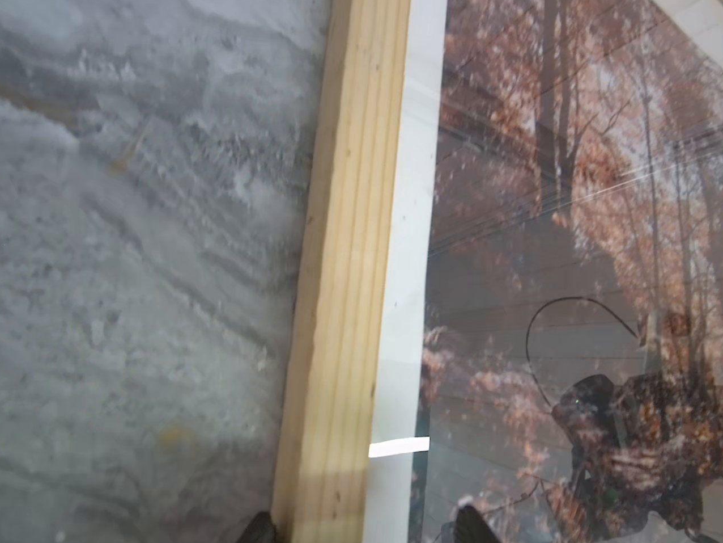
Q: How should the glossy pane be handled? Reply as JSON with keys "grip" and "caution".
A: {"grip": "hold gently by the edges", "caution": "avoid pressing on or scratching the shiny surface"}
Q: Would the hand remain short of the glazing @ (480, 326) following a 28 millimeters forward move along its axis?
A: Yes.
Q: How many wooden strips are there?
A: There is one wooden strip.
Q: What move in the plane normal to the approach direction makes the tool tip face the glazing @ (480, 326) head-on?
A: Right by 43 millimeters / up by 22 millimeters.
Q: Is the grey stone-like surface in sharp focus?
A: No, it's rather blurry
